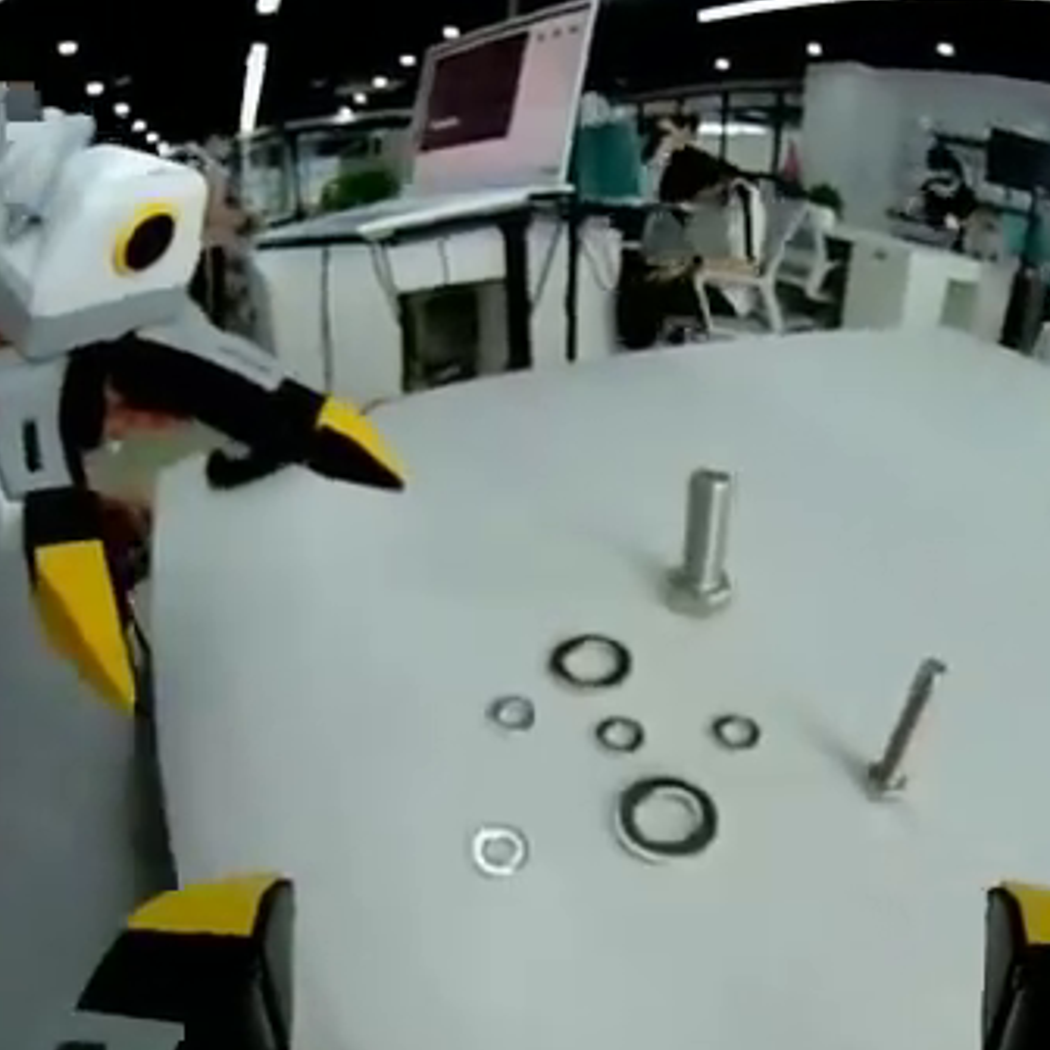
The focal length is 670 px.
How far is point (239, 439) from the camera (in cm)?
22.3
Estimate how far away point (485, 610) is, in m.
0.31
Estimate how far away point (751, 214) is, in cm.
219.2
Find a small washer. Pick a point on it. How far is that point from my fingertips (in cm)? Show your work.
Where the fingertips would meet: pixel (628, 906), depth: about 12.5 cm
Small washer: pixel (567, 651), depth: about 28.5 cm
Forward = object depth - fingertip depth = 28.5 - 12.5 = 16.0 cm
Right of the fingertips: about -2.2 cm
Down from the fingertips: about -4.1 cm
Distance = sqrt(forward^2 + right^2 + down^2) = sqrt(16.0^2 + (-2.2)^2 + (-4.1)^2) = 16.7 cm
